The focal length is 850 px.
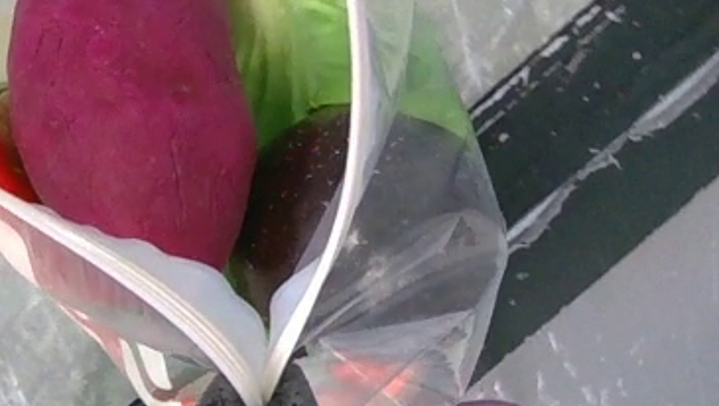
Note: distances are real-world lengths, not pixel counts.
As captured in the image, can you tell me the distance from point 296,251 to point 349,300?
0.015 metres

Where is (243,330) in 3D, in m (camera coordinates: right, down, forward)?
(-0.019, 0.021, 0.139)

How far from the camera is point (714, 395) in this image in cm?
49.9

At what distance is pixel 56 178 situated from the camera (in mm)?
164

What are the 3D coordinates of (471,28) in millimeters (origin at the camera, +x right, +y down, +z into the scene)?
(54, -85, 430)

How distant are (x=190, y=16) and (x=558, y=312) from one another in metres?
0.339

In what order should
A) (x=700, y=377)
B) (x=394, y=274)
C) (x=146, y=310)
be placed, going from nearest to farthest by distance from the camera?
(x=146, y=310), (x=394, y=274), (x=700, y=377)

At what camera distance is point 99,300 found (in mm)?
157

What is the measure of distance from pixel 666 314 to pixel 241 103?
371 millimetres

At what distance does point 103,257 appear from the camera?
0.494ft

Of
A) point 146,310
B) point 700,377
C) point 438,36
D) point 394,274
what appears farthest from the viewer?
point 700,377

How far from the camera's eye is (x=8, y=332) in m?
0.421

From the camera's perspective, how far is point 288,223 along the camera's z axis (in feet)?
0.576

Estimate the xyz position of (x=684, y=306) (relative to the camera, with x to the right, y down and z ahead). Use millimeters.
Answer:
(180, 58, 482)

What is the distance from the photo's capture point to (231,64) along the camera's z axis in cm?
18.1

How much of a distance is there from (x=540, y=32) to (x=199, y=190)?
0.308m

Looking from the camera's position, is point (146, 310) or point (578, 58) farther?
point (578, 58)

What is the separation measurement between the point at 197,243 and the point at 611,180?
334 mm

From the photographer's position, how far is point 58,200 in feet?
0.539

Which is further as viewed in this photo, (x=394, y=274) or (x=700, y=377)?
(x=700, y=377)

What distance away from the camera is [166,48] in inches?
6.69

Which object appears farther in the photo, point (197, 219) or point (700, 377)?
point (700, 377)

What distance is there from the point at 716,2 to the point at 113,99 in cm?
37.1
